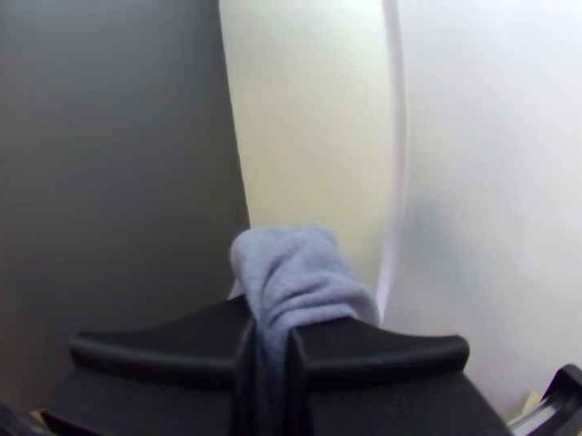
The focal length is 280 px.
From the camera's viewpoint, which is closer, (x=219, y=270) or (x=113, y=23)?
(x=113, y=23)

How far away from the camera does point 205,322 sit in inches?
2.48

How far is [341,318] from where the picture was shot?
0.239ft

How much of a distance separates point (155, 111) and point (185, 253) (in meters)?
0.422

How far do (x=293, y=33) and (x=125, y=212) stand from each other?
1.929 ft

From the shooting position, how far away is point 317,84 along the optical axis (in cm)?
53.2

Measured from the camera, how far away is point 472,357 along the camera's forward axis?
0.465 metres

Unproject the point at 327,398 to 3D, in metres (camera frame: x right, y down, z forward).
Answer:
(0.007, 0.030, 0.039)

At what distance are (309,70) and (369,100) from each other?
0.511 feet

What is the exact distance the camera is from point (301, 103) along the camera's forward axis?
23.14 inches

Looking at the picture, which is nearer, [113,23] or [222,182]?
[113,23]

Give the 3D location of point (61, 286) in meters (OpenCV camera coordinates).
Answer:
(-0.555, 0.166, 0.492)

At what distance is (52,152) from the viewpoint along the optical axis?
431mm

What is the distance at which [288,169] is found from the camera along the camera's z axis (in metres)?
0.716

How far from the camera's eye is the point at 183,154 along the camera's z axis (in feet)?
2.345

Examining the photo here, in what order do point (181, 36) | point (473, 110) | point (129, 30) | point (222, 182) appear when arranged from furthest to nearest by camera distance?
point (222, 182) → point (181, 36) → point (129, 30) → point (473, 110)

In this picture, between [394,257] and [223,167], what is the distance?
562 mm

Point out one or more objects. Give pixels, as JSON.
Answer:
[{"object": "soft blue-grey cloth garment", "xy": [295, 271]}]
